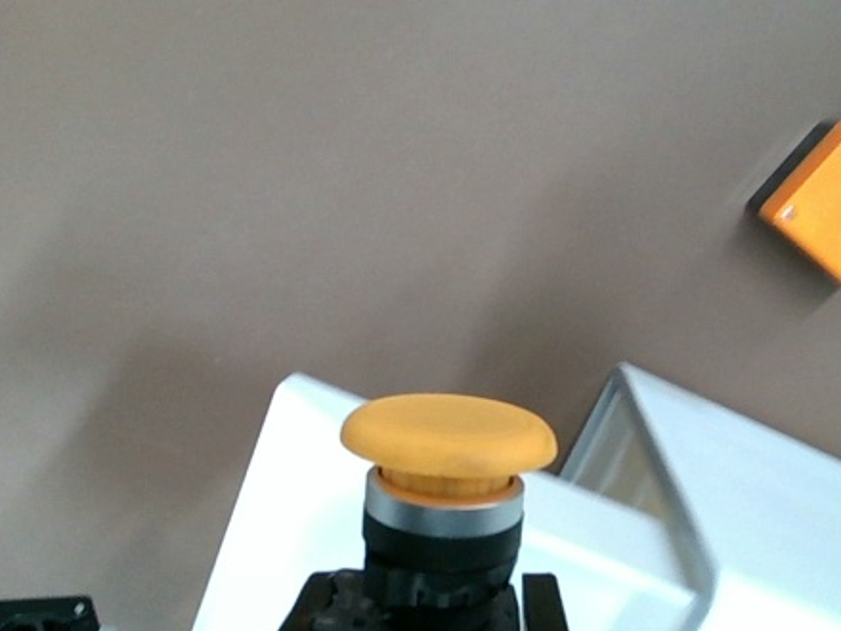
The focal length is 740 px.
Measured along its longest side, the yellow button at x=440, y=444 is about 3.9 centimeters.
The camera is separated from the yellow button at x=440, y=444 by 13.4 centimeters.
